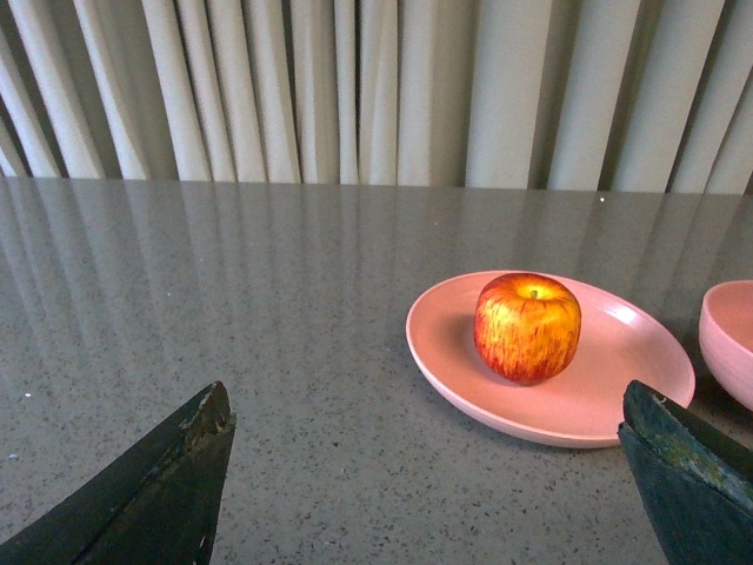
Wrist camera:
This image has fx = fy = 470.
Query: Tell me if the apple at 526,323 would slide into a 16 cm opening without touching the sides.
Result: yes
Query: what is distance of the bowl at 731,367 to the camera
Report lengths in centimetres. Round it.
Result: It's 29 cm away.
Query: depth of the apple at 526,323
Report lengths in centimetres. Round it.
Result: 29 cm or so.
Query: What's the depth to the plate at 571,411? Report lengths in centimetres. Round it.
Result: Somewhere near 31 cm.
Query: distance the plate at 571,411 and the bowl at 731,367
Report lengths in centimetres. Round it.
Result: The distance is about 10 cm.
